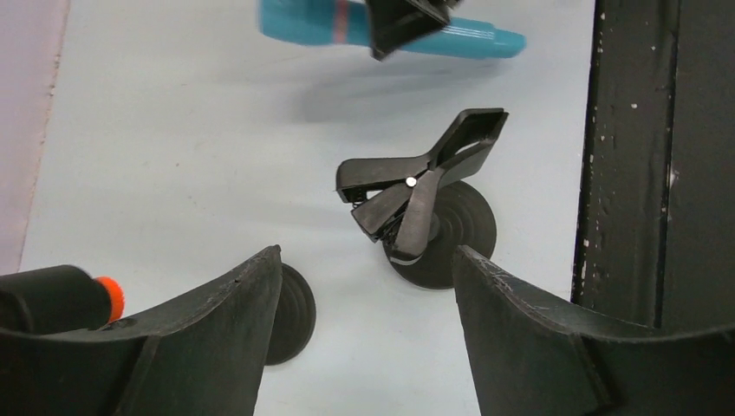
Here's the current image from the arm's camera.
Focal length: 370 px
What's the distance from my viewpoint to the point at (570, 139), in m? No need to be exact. 0.34 m
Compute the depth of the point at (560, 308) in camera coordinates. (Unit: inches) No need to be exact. 3 in
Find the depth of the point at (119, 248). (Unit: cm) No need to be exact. 48 cm
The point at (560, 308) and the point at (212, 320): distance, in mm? 78 mm
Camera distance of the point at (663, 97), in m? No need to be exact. 0.32 m
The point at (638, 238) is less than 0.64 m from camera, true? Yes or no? yes
